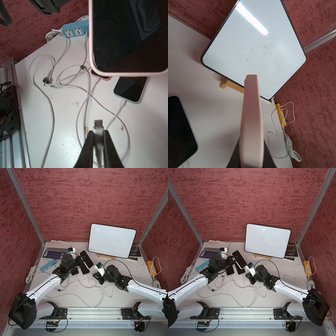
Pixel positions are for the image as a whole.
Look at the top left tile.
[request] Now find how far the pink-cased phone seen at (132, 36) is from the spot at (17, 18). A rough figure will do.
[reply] Approx. 61 cm.
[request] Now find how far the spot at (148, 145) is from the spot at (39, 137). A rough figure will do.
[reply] Approx. 28 cm.
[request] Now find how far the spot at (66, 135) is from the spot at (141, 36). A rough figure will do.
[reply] Approx. 27 cm.
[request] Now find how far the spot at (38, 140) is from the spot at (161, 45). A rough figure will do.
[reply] Approx. 34 cm.
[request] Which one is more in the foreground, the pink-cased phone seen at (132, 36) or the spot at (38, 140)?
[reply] The pink-cased phone seen at (132, 36).
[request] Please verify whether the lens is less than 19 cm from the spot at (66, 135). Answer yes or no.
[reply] No.
